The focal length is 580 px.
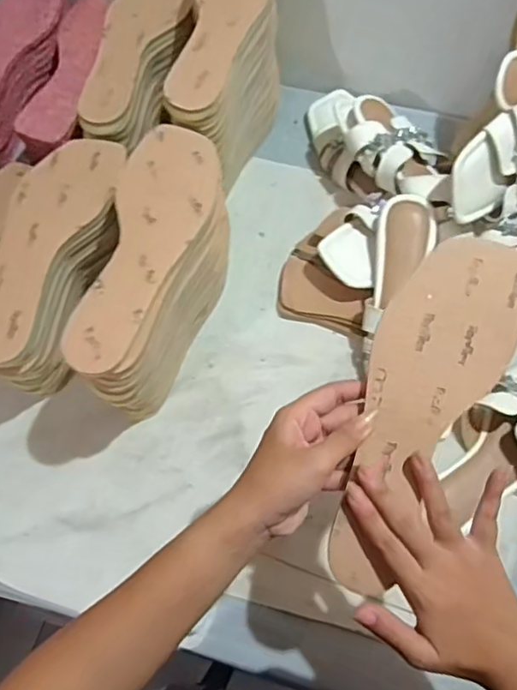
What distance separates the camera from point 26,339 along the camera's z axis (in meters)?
0.494

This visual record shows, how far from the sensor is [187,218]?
1.605ft

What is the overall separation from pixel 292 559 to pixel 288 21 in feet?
2.030

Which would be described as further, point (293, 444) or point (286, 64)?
point (286, 64)

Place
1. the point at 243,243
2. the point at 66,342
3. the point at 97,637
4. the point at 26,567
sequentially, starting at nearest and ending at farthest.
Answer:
the point at 97,637 → the point at 66,342 → the point at 26,567 → the point at 243,243

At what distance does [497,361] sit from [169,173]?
306 mm

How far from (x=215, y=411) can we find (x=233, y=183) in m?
0.281

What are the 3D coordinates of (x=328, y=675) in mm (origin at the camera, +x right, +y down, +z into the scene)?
(60, 285, 491)

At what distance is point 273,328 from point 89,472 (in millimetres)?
243

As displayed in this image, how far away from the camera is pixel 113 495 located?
21.86 inches

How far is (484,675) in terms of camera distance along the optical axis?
1.132 ft

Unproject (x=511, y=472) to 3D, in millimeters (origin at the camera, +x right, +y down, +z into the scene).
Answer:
(242, 122, 555)

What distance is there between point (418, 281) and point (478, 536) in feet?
0.562

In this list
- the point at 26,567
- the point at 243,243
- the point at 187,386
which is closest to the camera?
the point at 26,567

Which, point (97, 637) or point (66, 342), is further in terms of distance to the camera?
point (66, 342)

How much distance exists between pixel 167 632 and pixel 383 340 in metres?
0.228

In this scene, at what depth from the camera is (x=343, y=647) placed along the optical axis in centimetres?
49.9

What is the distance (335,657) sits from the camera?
49.6 cm

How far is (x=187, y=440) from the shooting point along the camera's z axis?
582 mm

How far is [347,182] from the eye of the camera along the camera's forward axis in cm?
70.8

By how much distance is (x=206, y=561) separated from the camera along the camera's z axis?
34.6 cm

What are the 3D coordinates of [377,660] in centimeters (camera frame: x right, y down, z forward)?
(10.3, 27.3, 49.3)

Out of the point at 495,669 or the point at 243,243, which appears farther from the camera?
the point at 243,243
